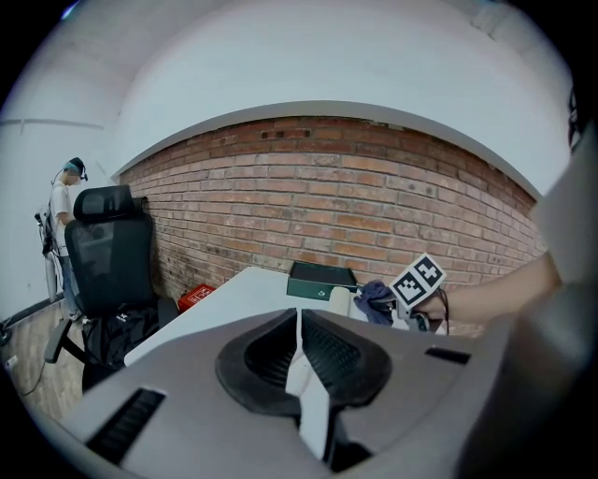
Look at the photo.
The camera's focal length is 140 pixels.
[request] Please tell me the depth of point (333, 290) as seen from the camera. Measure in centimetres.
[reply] Its depth is about 39.6cm.
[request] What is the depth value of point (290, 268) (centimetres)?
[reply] 64.7cm.
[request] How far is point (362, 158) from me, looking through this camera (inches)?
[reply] Close to 19.2in.
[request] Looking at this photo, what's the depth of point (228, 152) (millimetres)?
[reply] The depth is 604mm.
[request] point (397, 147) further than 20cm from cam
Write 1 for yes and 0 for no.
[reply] 1
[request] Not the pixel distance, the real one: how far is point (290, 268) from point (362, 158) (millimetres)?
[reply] Approximately 563mm.
